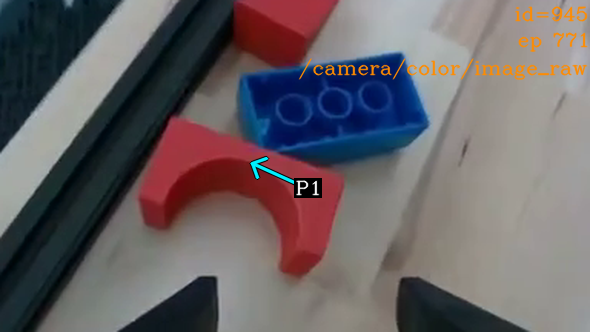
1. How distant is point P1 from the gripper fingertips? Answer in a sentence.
From the fingertips, the distance to point P1 comes to 6.2 cm.
